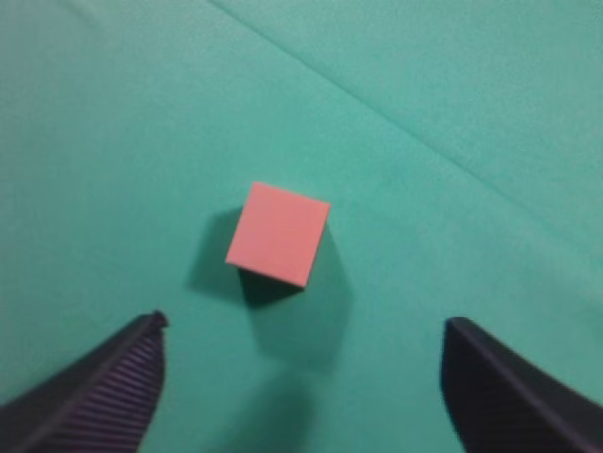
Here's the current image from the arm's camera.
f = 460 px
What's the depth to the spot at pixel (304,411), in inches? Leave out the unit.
7.3
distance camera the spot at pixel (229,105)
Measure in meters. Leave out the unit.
0.219
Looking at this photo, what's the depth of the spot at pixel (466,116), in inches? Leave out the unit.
8.5
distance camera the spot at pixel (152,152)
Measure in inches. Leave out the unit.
8.4
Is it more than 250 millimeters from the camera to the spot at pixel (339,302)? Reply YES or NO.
NO
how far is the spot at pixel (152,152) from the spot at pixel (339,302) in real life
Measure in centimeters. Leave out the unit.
10.9
